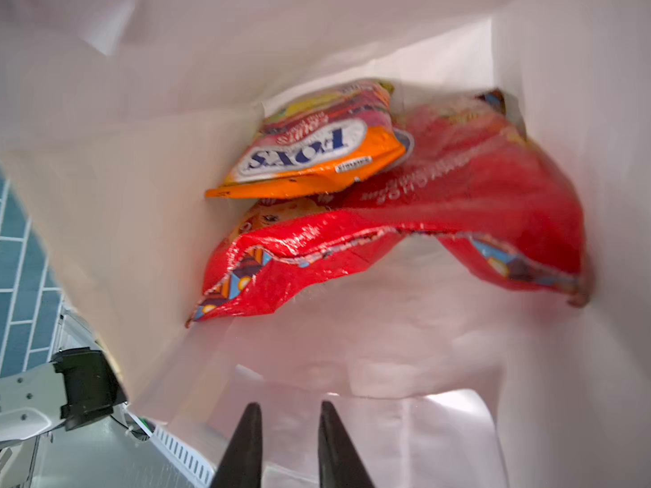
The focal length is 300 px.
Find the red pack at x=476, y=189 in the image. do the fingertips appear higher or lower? lower
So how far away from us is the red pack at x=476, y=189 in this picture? 155 mm
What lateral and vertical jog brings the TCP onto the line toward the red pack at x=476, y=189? right 100 mm, then up 42 mm
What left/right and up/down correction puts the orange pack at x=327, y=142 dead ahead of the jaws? right 29 mm, then up 57 mm
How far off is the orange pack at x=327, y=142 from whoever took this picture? 186 mm
